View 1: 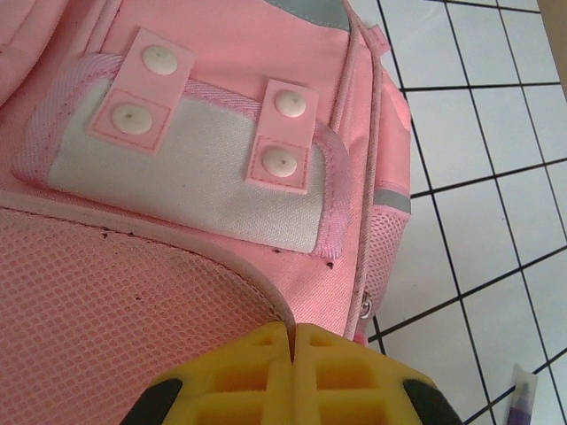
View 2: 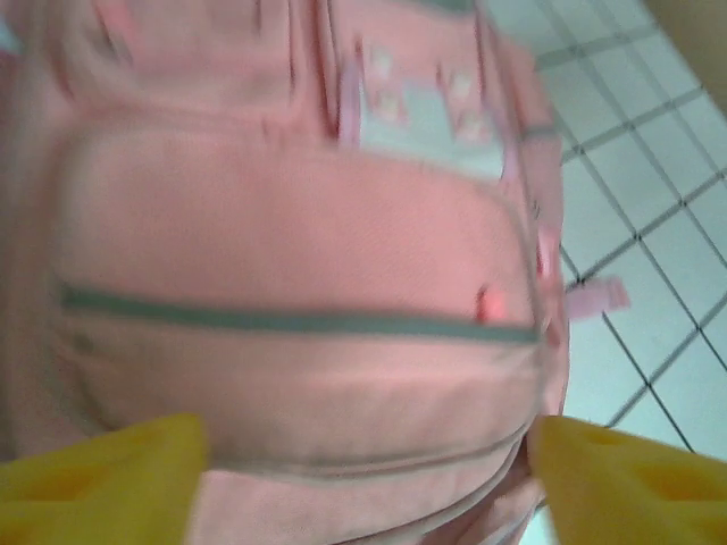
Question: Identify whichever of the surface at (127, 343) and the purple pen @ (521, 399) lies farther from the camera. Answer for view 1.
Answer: I think the purple pen @ (521, 399).

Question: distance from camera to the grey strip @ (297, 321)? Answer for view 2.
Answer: It's 17.9 centimetres away.

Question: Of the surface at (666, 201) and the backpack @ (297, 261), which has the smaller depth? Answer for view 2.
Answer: Pretty sure it's the backpack @ (297, 261).

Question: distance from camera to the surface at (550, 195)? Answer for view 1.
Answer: Looks like 40.9 centimetres.

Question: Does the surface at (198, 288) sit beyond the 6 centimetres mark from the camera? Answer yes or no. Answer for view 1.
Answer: yes

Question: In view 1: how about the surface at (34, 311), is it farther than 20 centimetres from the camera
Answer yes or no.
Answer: no

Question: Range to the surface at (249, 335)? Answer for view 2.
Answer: Roughly 17.0 centimetres.

